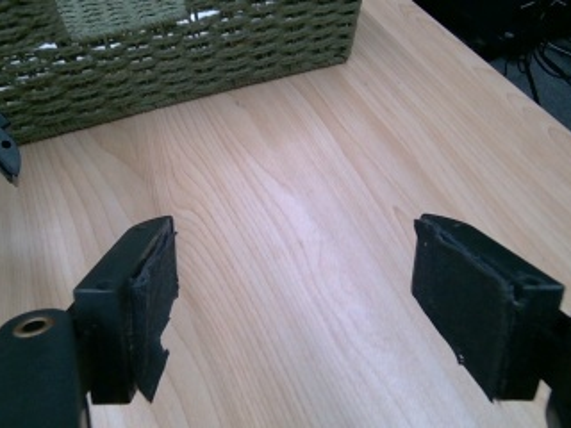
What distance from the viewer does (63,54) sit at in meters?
0.254

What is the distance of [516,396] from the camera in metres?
0.073

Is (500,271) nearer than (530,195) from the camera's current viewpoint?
Yes

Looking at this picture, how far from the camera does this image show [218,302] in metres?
0.232

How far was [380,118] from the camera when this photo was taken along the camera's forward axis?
1.091ft

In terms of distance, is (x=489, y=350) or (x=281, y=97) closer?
(x=489, y=350)

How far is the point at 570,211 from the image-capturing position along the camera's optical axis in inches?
11.51

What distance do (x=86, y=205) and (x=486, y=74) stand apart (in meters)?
0.370

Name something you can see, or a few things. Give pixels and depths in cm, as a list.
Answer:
- basket (154,61): 28.7 cm

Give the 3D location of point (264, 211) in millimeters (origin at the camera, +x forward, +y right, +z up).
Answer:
(271, -15, 2)

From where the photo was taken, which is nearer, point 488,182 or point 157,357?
point 157,357

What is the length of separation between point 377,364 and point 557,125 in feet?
0.891

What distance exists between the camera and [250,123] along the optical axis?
12.51 inches

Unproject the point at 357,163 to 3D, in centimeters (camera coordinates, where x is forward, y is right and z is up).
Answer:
(30.3, 5.5, 3.9)

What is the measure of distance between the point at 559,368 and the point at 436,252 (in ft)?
0.101

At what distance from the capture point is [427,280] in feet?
0.309

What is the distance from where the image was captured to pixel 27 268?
23.3 centimetres

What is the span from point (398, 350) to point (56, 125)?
0.289 meters
